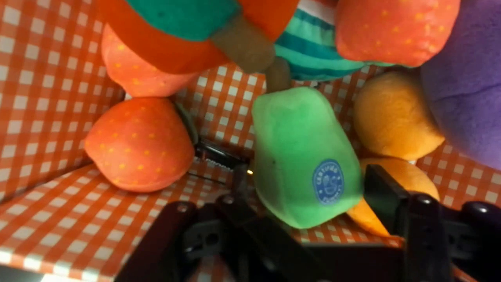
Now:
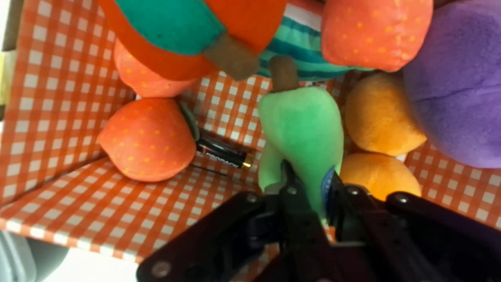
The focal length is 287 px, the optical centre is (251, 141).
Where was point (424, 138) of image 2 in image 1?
[442, 141]
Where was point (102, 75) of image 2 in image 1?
[87, 70]
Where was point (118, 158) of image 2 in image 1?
[106, 165]
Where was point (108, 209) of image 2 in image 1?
[92, 225]
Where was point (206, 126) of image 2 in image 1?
[203, 129]
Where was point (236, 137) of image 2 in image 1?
[236, 141]
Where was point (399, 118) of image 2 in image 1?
[416, 120]
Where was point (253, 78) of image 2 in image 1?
[255, 77]
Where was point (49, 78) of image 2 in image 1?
[23, 70]
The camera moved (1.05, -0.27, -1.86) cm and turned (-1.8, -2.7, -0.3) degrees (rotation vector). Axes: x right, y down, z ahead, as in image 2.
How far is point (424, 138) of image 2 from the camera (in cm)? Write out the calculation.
Same point in image 1: (442, 141)
Lens distortion: small
Without the rotation = (442, 141) rotated by (1.8, 2.7, 0.3) degrees = (462, 133)
Disparity in x = 462 - 424 = 38 px
Pixels from centre = 462 - 251 = 211 px
Depth = (focal length × move right - pixels from centre × move ahead) / disparity = (287 × 1.05 - 211 × (-1.86)) / 38 = (301.35 - (-392.46)) / 38 = 693.81 / 38 = 18.3 cm
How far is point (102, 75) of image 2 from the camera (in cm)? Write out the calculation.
Same point in image 1: (87, 70)
Lens distortion: small
Without the rotation = (87, 70) rotated by (1.8, 2.7, 0.3) degrees = (104, 61)
Disparity in y = 61 - 75 = -14 px
Pixels from centre = 61 - 141 = -80 px
Depth = (focal length × move down - pixels from centre × move ahead) / disparity = (287 × (-0.27) - (-80) × (-1.86)) / (-14) = (-77.49 - 148.8) / (-14) = -226.29 / (-14) = 16.2 cm
